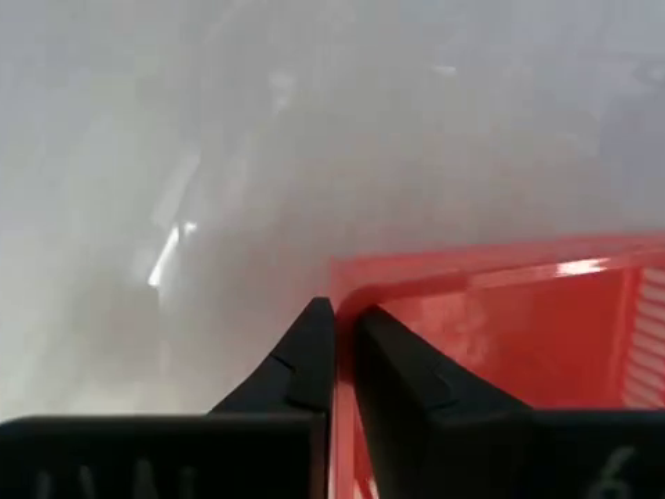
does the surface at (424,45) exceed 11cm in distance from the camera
yes
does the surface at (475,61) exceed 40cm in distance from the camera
no
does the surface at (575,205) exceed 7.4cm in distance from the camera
yes
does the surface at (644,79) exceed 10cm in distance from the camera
yes
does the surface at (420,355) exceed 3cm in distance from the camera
yes
